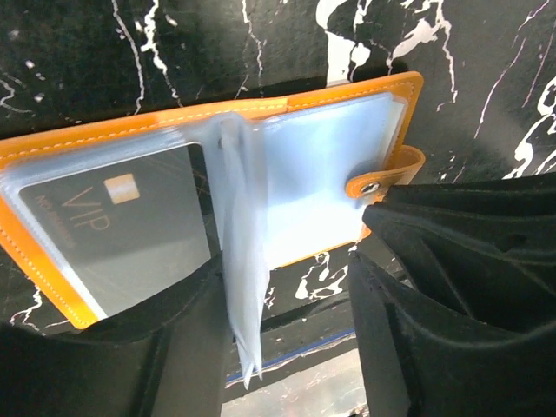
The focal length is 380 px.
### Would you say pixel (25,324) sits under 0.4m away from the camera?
Yes.

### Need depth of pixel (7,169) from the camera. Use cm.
About 11.0cm.

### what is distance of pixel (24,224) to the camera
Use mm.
About 121mm.

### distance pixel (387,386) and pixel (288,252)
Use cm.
About 11.1cm.

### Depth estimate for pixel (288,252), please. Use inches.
About 7.7in.

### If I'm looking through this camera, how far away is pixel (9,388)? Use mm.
About 38mm.

